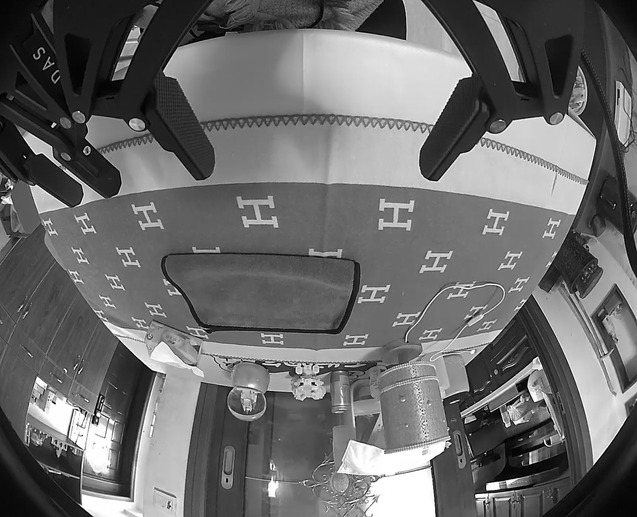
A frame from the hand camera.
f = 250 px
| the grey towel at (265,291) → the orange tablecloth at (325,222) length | 15.0 centimetres |
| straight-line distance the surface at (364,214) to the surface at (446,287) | 22.0 centimetres |
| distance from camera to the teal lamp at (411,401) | 37.2 centimetres |
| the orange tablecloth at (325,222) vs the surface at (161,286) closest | the orange tablecloth at (325,222) |
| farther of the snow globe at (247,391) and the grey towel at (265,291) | the snow globe |
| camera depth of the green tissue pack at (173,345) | 43.2 centimetres |
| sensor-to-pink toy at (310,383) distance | 53.4 centimetres |
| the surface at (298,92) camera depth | 21.0 centimetres |
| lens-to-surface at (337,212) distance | 29.7 centimetres |
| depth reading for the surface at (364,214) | 30.0 centimetres |
